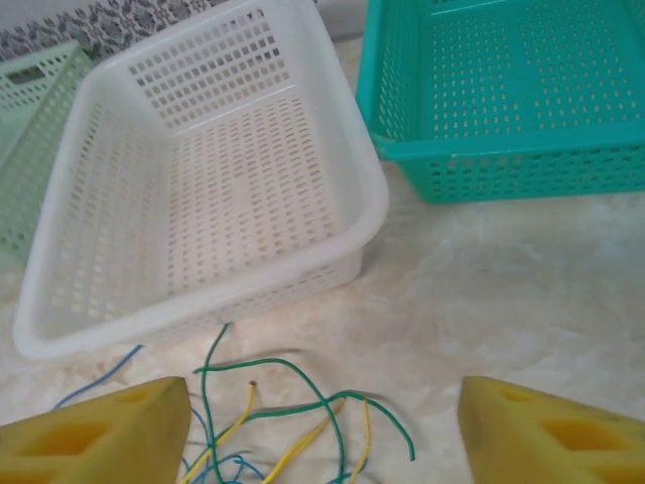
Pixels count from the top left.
Q1. State whether the white basket at (218, 189) appears left or right of the gripper.
(a) left
(b) right
A1. (a) left

Q2. What advance is still needed to bring the fingertips level with the white basket at (218, 189)?
(a) 0.163 meters
(b) 0.079 meters
(c) 0.336 meters
A2. (c) 0.336 meters

Q3. Suppose you drive the end effector forward by 0.67 meters. Would you still come up short of the teal basket at (498, 100)?
(a) Yes
(b) No
A3. (b) No

Q4. How far must the end effector travel sideways and vertically to aim directly at the teal basket at (498, 100)?
(a) left by 0.168 meters / down by 0.034 meters
(b) right by 0.168 meters / up by 0.034 meters
(c) left by 0.168 meters / up by 0.034 meters
(d) right by 0.168 meters / down by 0.034 meters
A4. (b) right by 0.168 meters / up by 0.034 meters

